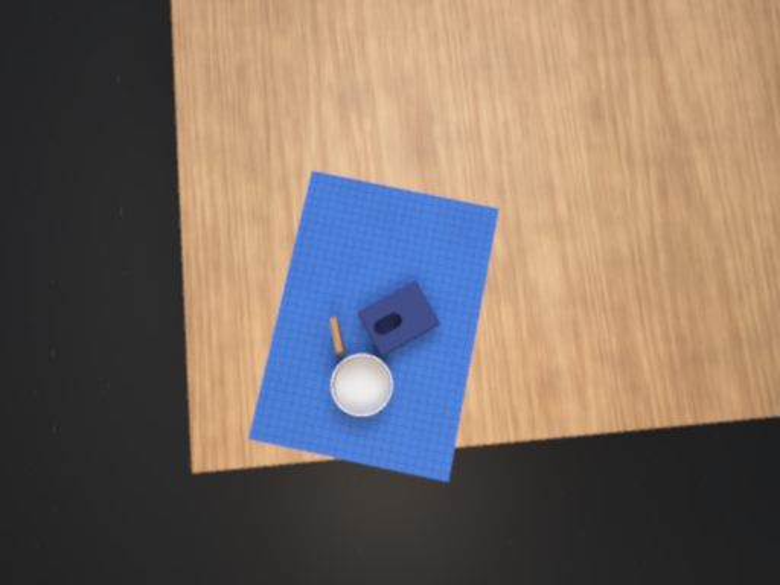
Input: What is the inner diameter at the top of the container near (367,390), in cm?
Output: 7.2
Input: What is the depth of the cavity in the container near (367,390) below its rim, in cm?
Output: 3.2
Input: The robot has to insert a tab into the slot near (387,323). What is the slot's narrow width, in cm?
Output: 2.0
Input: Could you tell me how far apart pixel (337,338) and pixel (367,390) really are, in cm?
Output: 9.2
